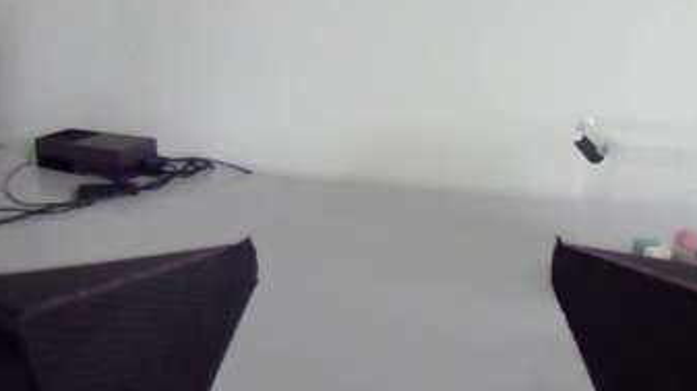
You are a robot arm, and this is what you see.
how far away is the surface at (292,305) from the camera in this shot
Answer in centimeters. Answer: approximately 45.0 cm
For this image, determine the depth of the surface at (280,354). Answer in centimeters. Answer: approximately 37.3 cm
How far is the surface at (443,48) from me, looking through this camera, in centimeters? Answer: approximately 73.2 cm
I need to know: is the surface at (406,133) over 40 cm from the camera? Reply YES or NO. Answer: YES
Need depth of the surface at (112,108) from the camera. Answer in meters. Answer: approximately 0.887 m
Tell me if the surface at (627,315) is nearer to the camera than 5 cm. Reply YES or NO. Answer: NO
